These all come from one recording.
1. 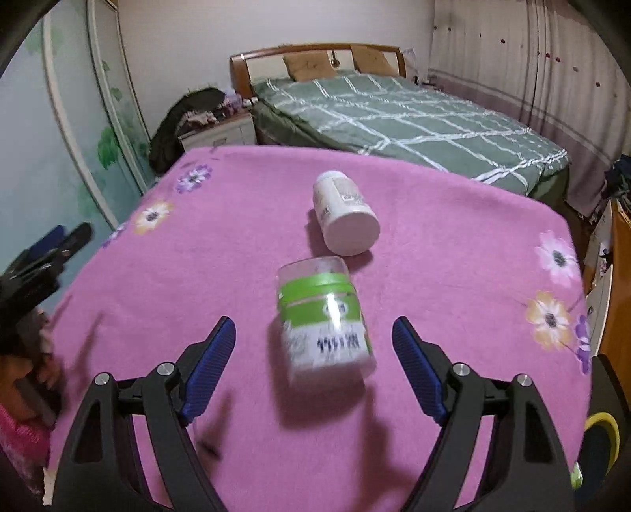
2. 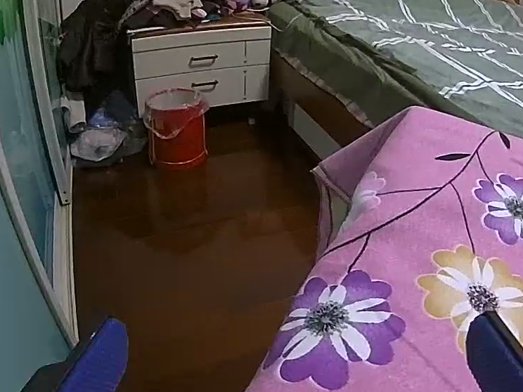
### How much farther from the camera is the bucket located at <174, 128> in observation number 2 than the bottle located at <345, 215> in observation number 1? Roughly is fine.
139 centimeters.

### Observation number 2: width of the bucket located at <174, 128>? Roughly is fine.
22 centimeters.

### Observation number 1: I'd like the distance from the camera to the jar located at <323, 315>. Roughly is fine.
12 centimeters.

